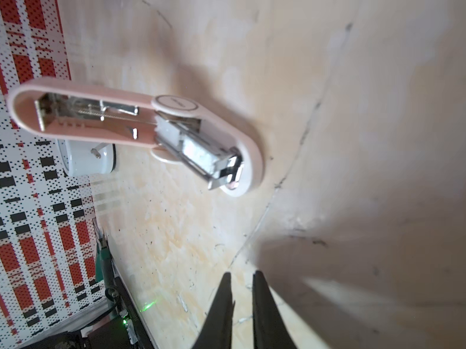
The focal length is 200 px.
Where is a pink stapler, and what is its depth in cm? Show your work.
Pixel: (58, 108)
Edges: (17, 86), (262, 164)
Apparent span = sqrt((262 - 17)^2 + (164 - 86)^2) = 257 px
Physical span: about 10.3 cm
Distance = focal length * physical span / apparent span = 200 * 10.3 / 257 = 8.0 cm
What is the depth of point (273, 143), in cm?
8.0
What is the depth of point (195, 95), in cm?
11.1
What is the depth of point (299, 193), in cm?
7.7
